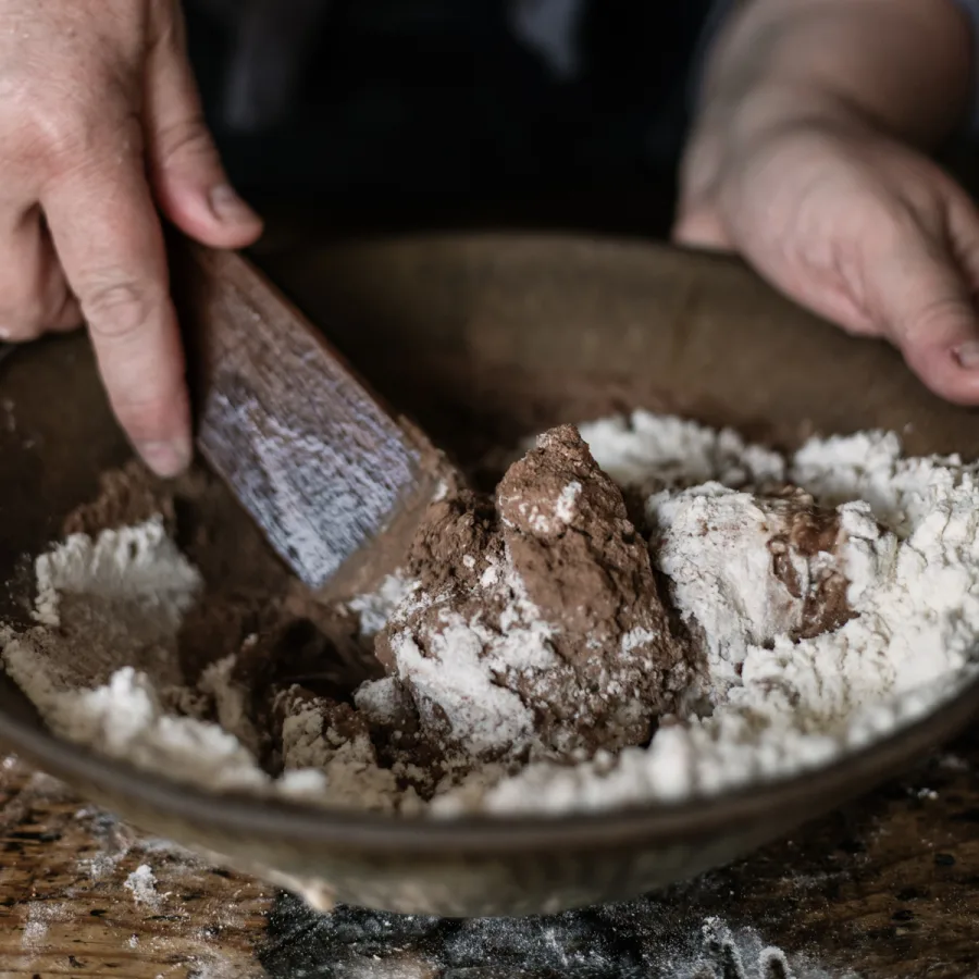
further back: point (693, 770) or point (420, 579): point (420, 579)
lens-to-wooden spatula distance (centimetres): 40.1
depth to point (392, 714) (centimetres): 35.3
